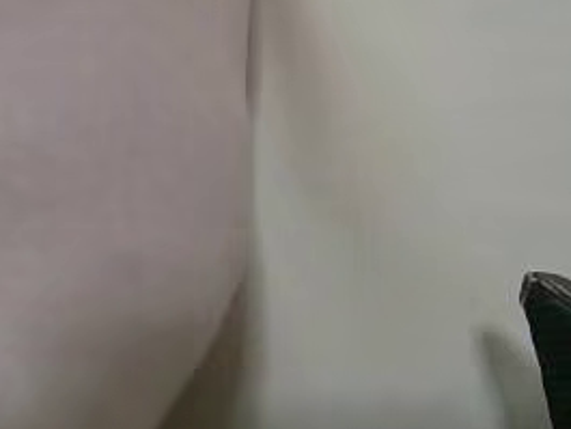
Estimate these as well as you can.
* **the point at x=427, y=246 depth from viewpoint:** 14.4 cm
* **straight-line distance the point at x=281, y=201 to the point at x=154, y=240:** 5.7 cm
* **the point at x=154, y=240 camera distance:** 9.7 cm
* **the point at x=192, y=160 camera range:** 10.9 cm
